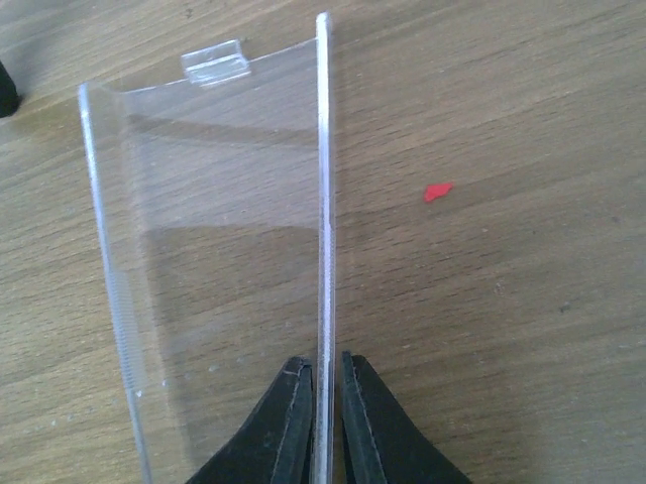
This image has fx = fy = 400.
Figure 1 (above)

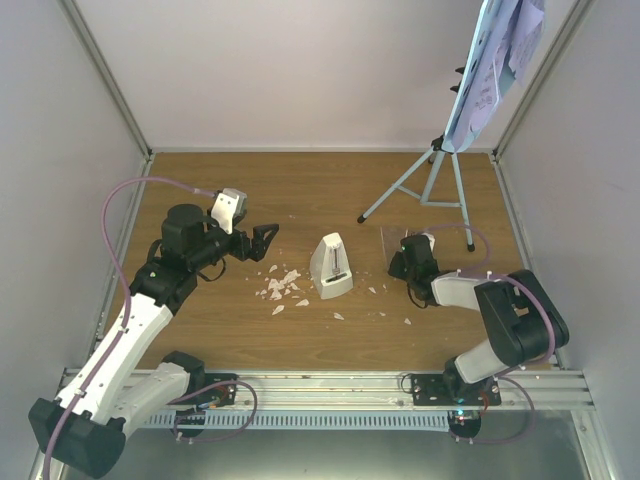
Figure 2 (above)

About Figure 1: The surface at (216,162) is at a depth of 12.4 centimeters.
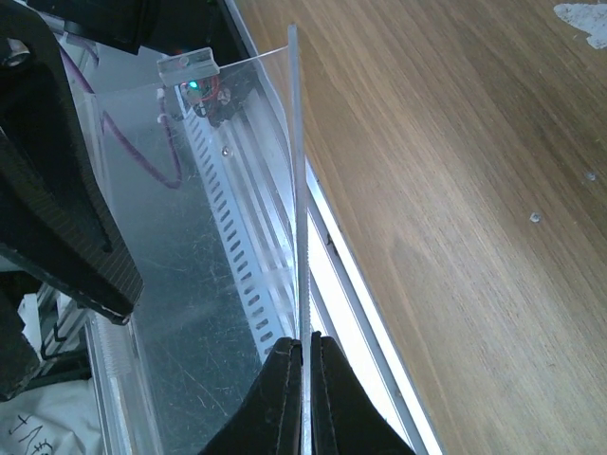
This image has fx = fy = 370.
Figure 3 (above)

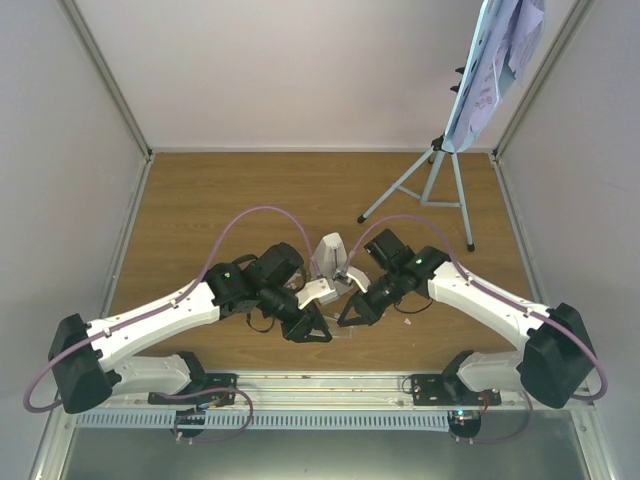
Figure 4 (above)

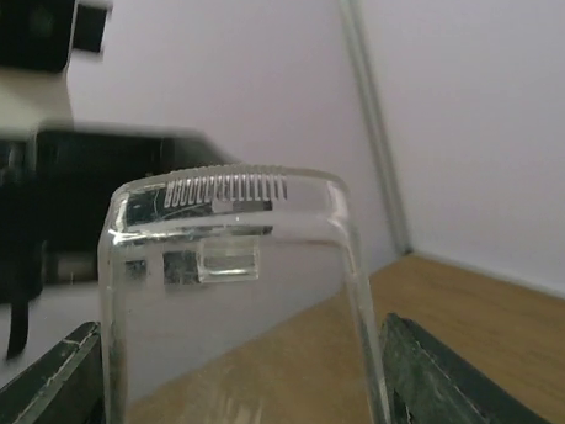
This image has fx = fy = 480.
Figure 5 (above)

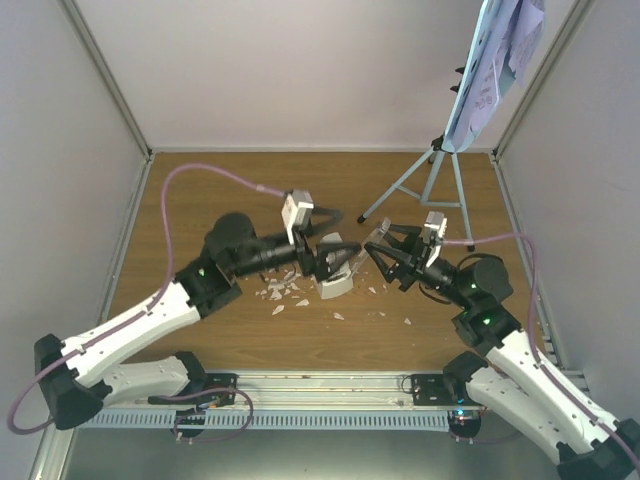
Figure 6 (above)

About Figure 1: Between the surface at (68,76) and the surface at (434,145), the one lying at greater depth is the surface at (68,76).
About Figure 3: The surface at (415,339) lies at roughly 22.1 centimeters from the camera.
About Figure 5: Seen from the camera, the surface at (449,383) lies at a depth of 7.0 centimeters.
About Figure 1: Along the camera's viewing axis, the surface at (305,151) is 11.7 centimeters out.
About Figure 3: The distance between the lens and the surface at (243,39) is 33.5 centimeters.
